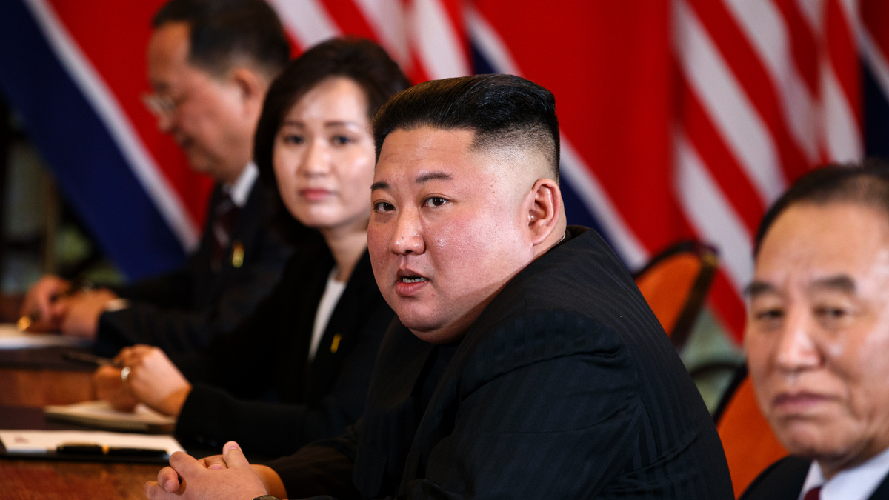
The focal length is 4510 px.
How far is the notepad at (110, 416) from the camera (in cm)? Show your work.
Edges: (44, 410), (176, 421)
Real size across the line of sight ≈ 14.0 cm
Apparent size = √((176 − 44)² + (421 − 410)²) = 132 px
Distance from the camera = focal length × real size / apparent size = 4510 × 14.0 / 132 = 478.3 cm
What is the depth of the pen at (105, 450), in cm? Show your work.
Edges: (56, 448), (167, 452)
Real size across the line of sight ≈ 11.1 cm
Apparent size = √((167 − 56)² + (452 − 448)²) = 111 px
Distance from the camera = focal length × real size / apparent size = 4510 × 11.1 / 111 = 451.0 cm
